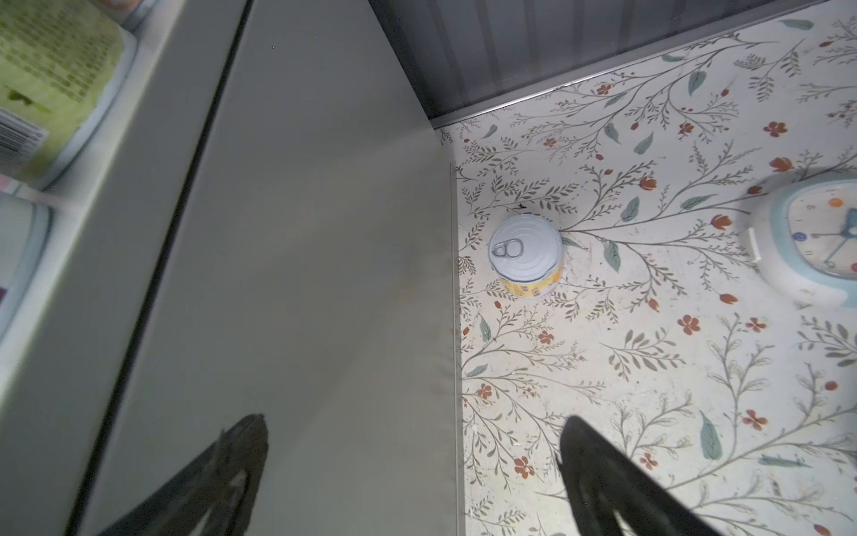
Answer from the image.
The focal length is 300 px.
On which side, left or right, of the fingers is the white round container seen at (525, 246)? Looks like right.
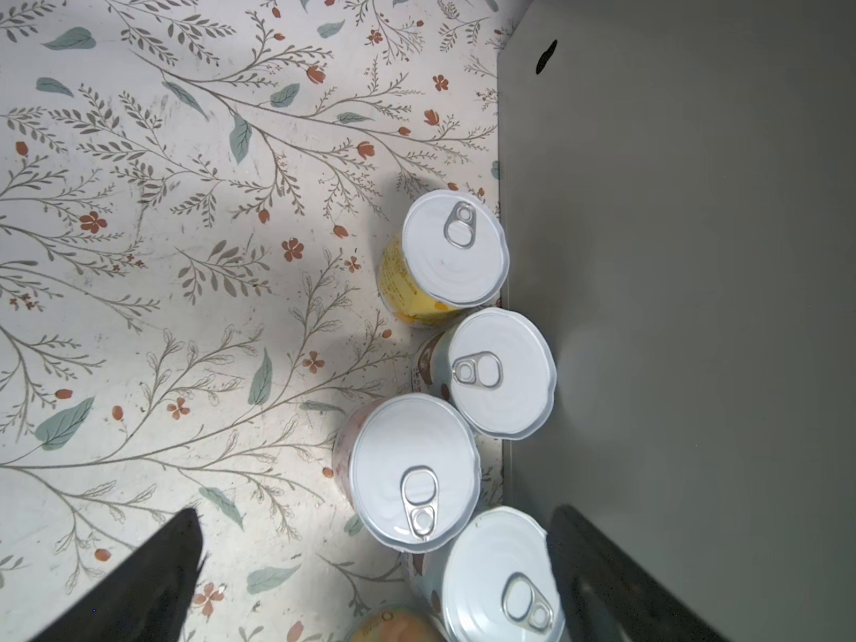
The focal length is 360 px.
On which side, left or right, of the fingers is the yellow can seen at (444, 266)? Looks like right.
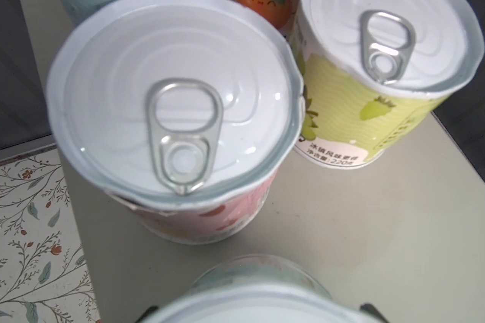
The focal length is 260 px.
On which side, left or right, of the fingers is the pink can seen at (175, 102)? Looks like left.
